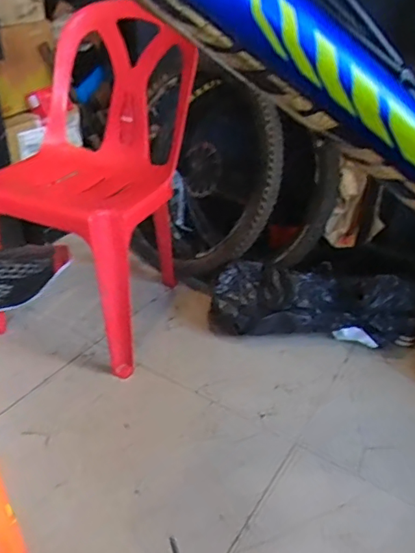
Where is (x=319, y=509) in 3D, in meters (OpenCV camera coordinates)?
(0.228, 0.473, 1.005)

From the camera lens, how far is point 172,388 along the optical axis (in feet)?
4.176

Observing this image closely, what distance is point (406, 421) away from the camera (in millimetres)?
1221

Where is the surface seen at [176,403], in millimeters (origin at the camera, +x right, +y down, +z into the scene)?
(-74, 311, 1231)

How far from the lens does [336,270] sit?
1480 millimetres

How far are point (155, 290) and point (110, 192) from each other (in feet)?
1.308

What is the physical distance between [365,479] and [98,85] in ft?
4.955

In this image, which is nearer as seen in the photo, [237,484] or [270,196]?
[237,484]

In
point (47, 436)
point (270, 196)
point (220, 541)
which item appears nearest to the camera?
point (220, 541)

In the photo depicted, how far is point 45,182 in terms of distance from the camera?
4.213ft

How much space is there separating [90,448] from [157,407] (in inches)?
7.11

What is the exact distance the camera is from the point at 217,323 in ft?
4.659

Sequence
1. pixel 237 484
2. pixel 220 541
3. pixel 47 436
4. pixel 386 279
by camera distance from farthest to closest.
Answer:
pixel 386 279, pixel 47 436, pixel 237 484, pixel 220 541

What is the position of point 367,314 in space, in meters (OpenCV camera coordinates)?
(0.437, 0.103, 1.357)

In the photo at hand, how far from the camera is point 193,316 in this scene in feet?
5.118

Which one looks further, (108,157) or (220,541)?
(108,157)

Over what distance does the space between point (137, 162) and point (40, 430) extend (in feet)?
2.318

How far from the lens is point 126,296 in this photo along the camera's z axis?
47.92 inches

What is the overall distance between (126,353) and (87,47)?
1.089 metres

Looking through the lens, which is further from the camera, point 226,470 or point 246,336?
point 246,336

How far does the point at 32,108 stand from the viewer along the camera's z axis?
62.77 inches

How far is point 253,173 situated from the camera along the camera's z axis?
149.4cm

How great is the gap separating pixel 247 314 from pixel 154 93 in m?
0.821
